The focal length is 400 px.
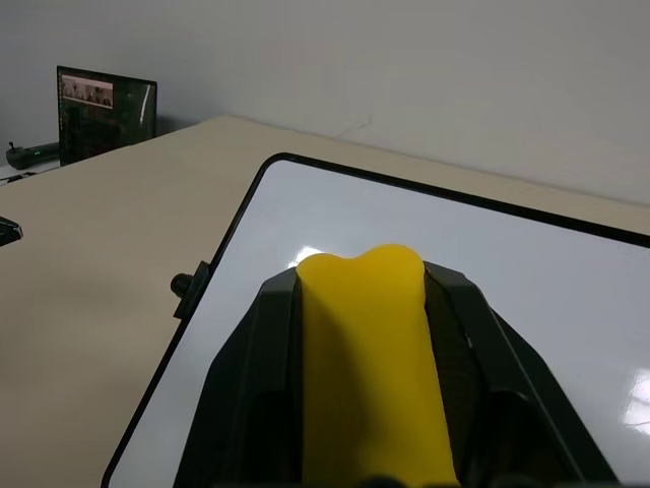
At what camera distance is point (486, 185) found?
0.502m

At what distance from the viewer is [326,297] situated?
0.293 feet

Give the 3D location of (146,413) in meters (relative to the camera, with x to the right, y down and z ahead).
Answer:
(-0.087, 0.085, 0.199)

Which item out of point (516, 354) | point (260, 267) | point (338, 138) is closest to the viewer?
point (516, 354)

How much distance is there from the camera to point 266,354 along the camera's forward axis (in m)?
0.066

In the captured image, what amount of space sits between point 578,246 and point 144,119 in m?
0.764

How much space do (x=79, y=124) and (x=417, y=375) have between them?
0.904 metres

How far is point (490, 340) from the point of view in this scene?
0.068m

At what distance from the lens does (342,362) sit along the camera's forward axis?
0.277 ft

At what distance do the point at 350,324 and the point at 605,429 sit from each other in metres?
0.109

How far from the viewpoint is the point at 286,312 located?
77 mm

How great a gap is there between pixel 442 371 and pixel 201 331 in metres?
0.151

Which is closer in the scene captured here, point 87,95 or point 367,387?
point 367,387

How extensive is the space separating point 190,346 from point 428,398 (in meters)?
0.152

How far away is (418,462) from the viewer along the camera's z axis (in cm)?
7.6

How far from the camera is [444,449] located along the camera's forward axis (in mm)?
76

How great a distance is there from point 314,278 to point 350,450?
0.119 ft

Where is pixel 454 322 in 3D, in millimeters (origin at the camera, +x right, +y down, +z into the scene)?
(25, 15, 75)

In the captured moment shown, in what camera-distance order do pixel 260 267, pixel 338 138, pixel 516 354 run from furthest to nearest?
1. pixel 338 138
2. pixel 260 267
3. pixel 516 354

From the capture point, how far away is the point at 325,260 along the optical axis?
3.66 inches

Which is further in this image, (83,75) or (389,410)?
(83,75)

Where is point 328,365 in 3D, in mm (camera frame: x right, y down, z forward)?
(2, 26, 85)

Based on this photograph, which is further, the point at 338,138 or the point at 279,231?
the point at 338,138
